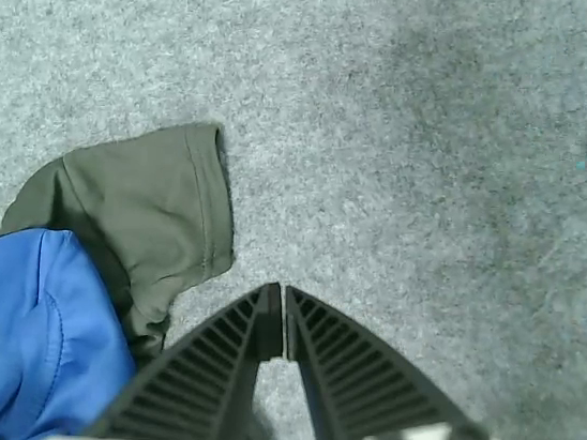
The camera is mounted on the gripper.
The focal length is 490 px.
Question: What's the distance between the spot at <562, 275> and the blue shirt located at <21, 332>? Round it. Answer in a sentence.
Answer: Measured point to point, the spot at <562, 275> and the blue shirt located at <21, 332> are 29 cm apart.

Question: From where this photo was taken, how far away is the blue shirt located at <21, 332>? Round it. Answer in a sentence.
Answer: In this image, the depth of the blue shirt located at <21, 332> is roughly 26 cm.

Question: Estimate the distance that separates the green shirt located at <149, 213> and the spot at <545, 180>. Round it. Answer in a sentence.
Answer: The actual distance between the green shirt located at <149, 213> and the spot at <545, 180> is close to 21 cm.

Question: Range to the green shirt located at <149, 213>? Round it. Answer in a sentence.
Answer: Judging by eye, the green shirt located at <149, 213> is 27 cm from the camera.

